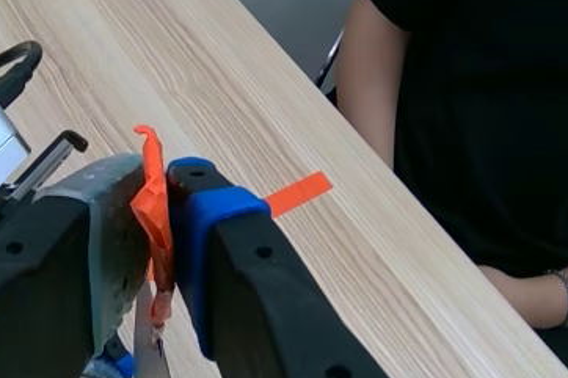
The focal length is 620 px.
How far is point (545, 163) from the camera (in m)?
0.641
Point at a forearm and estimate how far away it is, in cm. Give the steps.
Pixel: (372, 47)
Endpoints: (338, 74), (399, 82)
Size in pixels = sqrt((399 - 338)^2 + (82 - 74)^2) = 62 px
True size: about 7.3 cm
Depth = focal length * true size / size in pixels = 620 * 7.3 / 62 = 73.0 cm
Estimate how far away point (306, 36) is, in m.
1.085
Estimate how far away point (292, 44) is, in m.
1.100
